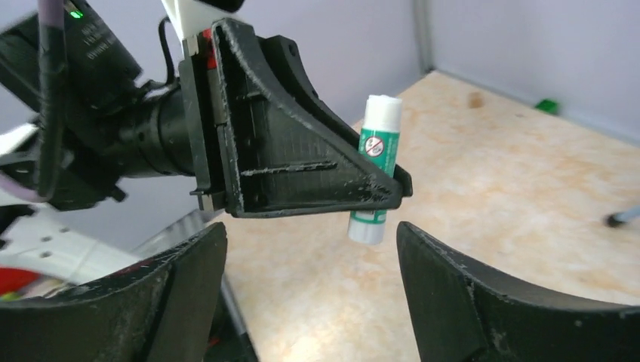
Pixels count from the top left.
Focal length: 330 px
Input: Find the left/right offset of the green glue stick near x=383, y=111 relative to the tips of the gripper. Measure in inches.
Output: right 1.3 in
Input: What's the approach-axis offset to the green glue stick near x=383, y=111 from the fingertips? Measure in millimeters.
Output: 45 mm
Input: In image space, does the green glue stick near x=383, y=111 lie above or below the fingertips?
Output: above
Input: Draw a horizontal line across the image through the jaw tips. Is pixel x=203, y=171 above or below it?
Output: above
